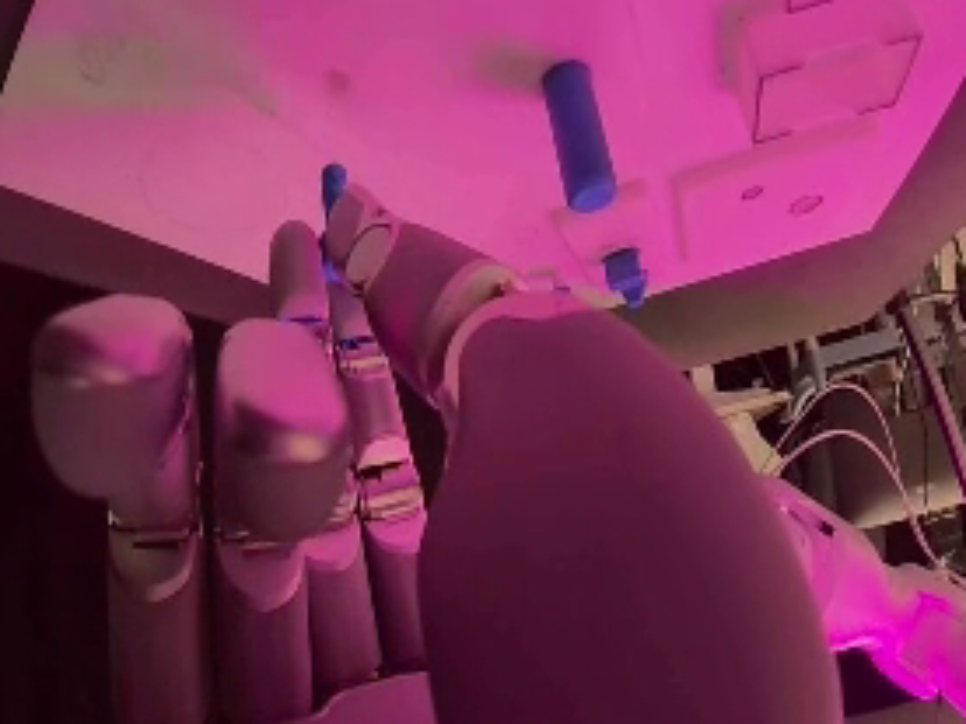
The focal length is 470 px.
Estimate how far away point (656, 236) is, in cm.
26.6
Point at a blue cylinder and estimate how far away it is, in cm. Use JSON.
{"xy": [579, 141], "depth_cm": 13.0}
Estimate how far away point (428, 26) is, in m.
0.13
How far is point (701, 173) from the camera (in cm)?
20.8
